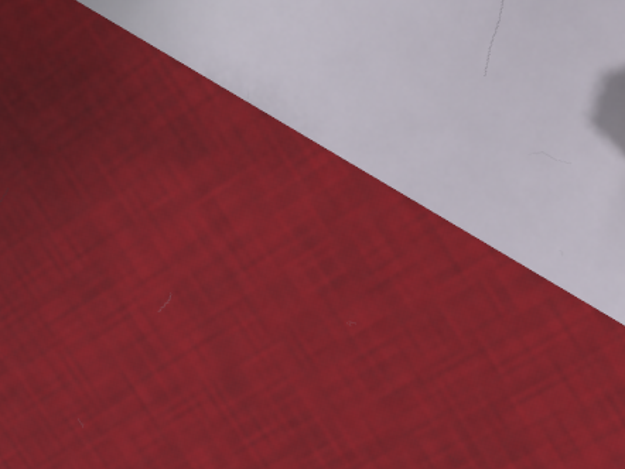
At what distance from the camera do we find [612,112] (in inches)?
4.94

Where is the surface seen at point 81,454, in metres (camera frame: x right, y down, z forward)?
(-0.061, 0.058, 0.163)

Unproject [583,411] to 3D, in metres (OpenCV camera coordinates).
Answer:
(0.065, 0.043, 0.138)

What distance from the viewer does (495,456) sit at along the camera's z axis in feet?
0.471

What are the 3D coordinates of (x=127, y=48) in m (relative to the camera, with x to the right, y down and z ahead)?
(-0.044, -0.045, 0.143)

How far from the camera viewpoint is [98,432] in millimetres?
162

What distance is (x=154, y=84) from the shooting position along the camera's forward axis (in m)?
0.144

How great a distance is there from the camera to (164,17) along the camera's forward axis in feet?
0.460

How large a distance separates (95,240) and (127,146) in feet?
0.085

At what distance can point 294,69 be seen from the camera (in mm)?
137

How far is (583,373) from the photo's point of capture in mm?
136

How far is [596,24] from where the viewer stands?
12.3 cm

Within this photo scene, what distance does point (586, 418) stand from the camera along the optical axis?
138 mm

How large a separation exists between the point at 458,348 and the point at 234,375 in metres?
0.057
